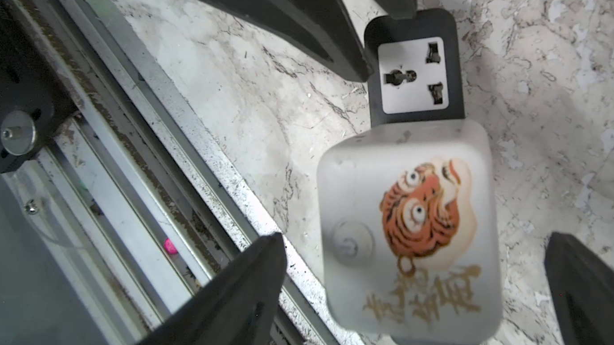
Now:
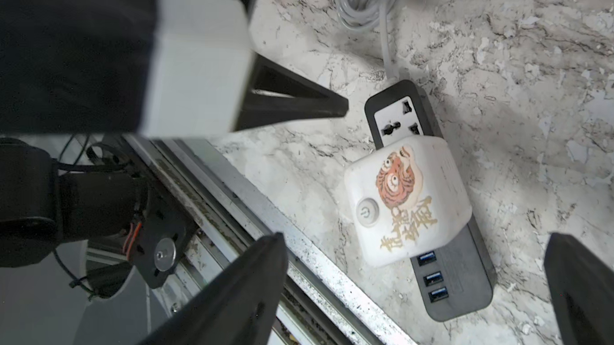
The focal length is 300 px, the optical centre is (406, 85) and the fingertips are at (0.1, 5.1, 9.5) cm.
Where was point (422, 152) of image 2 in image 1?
[485, 183]
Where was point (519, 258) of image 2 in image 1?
[515, 285]
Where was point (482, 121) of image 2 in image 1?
[527, 104]
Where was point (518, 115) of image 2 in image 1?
[579, 113]
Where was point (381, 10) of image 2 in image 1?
out of view
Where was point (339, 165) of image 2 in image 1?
[303, 94]
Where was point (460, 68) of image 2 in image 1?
[520, 17]
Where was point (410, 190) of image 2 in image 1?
[443, 241]
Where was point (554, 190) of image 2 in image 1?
[590, 223]
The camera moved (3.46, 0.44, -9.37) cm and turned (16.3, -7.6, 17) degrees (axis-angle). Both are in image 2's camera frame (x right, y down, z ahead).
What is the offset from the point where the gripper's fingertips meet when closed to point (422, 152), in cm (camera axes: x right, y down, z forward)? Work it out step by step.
Same point in image 1: (485, 183)
Lens distortion: small
Corrected for the turn = (485, 183) rotated by (-16.3, 7.6, -17) degrees = (589, 256)
Disparity in x = 589 - 422 = 167 px
Pixels from centre = 589 - 406 = 183 px
Depth = (focal length * move right - pixels from centre * move ahead) / disparity = (300 * 3.46 - 183 * (-9.37)) / 167 = (1038 - (-1714.71)) / 167 = 2752.71 / 167 = 16.5 cm
Right of the camera: about 0.9 cm
Down from the camera: about 3.4 cm
From the fingertips = (right, down, depth) - fingertips = (0.9, 3.4, 16.5) - (0.1, 5.1, 9.5) = (0.8, -1.7, 7.0) cm
Between the fingers? no
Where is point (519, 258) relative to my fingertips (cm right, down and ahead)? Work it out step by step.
Same point in image 1: (515, 285)
Lens distortion: small
Corrected for the turn = (515, 285) rotated by (-16.3, 7.6, -17) degrees = (694, 399)
Disparity in x = 694 - 519 = 175 px
Pixels from centre = 694 - 406 = 288 px
Depth = (focal length * move right - pixels from centre * move ahead) / disparity = (300 * 3.46 - 288 * (-9.37)) / 175 = (1038 - (-2698.56)) / 175 = 3736.56 / 175 = 21.4 cm
Right of the camera: about 8.0 cm
Down from the camera: about 11.6 cm
From the fingertips = (right, down, depth) - fingertips = (8.0, 11.6, 21.4) - (0.1, 5.1, 9.5) = (7.9, 6.5, 11.9) cm
Between the fingers? no
